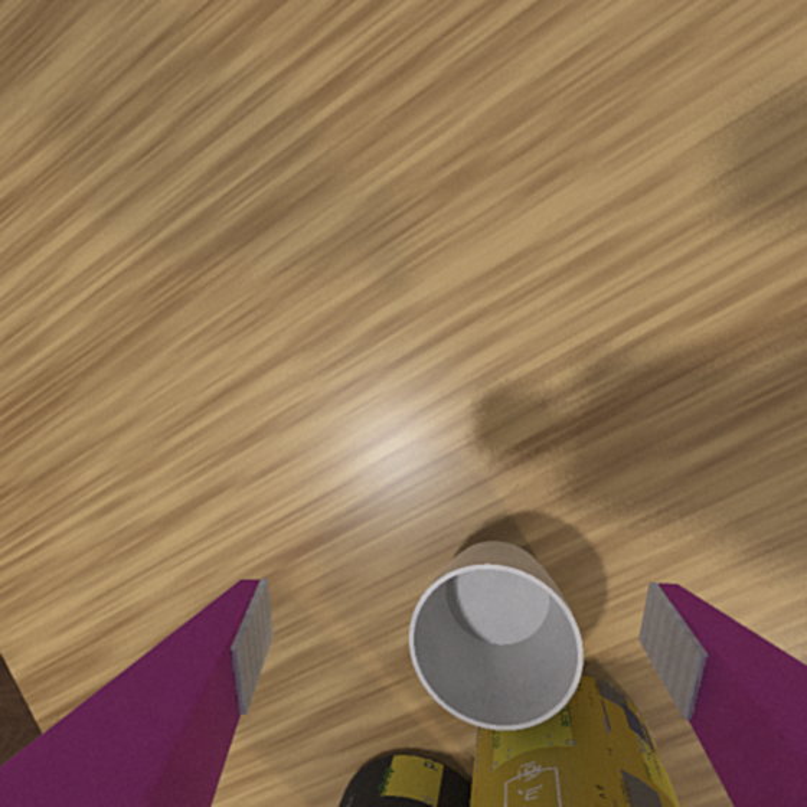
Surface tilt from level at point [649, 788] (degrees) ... 90 deg
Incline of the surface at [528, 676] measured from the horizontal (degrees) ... 80 deg
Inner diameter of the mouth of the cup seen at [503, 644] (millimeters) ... 57 millimeters
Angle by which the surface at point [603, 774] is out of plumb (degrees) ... 0 deg
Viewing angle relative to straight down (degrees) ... 13 deg
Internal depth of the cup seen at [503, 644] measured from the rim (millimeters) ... 41 millimeters
